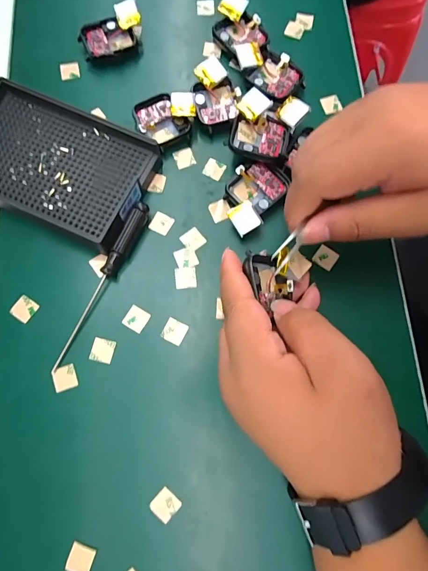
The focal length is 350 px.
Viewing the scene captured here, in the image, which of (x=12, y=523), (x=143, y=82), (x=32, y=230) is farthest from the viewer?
(x=143, y=82)

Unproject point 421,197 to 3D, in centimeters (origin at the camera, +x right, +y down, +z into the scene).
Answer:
(10.5, -4.4, 18.2)

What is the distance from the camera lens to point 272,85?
0.300m

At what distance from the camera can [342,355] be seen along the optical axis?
0.165m

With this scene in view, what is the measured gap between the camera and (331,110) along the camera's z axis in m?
0.303

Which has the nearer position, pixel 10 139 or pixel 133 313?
pixel 133 313

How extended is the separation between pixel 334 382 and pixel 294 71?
0.264 meters

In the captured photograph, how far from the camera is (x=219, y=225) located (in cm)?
27.0

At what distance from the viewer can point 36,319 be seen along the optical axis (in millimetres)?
245

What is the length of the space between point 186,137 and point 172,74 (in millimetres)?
72

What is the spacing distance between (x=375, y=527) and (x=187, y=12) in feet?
1.355

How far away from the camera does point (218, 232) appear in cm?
26.9

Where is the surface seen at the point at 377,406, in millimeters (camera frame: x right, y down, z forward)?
(73, 54, 152)

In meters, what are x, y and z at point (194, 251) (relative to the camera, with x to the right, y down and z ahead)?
(-0.015, -0.025, 0.263)

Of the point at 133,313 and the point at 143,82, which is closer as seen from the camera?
the point at 133,313

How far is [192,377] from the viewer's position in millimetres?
237

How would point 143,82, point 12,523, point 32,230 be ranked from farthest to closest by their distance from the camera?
point 143,82, point 32,230, point 12,523

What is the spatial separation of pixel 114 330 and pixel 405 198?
0.195 m

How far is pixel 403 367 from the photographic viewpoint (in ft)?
0.791

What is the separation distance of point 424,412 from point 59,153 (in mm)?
319

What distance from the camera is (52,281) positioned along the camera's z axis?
25.7cm

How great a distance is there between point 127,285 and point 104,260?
0.085 ft

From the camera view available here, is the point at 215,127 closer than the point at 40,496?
No
